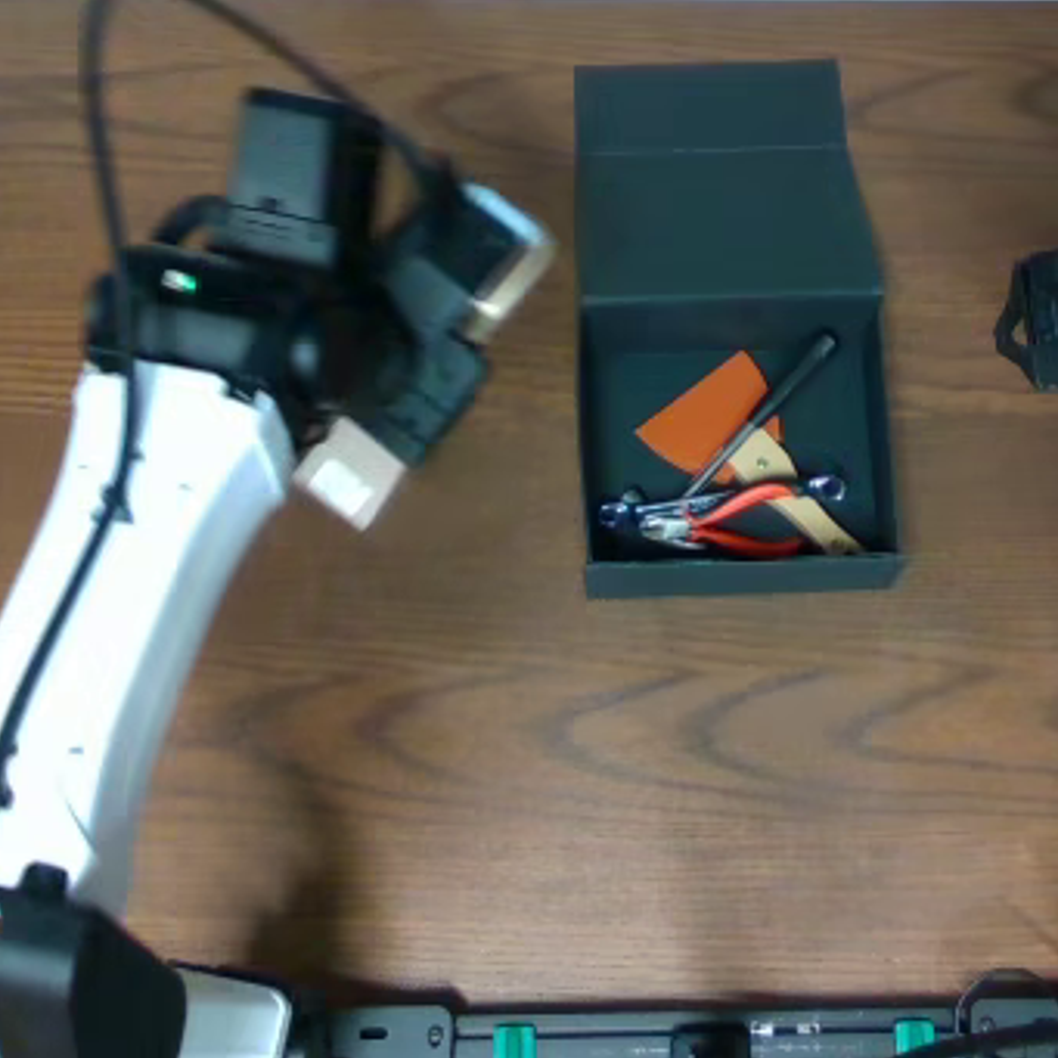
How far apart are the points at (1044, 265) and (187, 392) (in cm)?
42.3
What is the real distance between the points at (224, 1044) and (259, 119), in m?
0.394
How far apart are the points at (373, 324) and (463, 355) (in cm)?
5.9
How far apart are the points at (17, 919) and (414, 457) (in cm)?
32.8
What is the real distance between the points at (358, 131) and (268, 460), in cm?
15.7
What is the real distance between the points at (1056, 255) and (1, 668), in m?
0.514
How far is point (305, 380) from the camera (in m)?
0.519
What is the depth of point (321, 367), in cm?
53.3
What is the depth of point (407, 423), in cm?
68.4
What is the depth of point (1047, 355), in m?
0.712
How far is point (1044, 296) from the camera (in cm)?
70.6
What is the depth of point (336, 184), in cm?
57.8
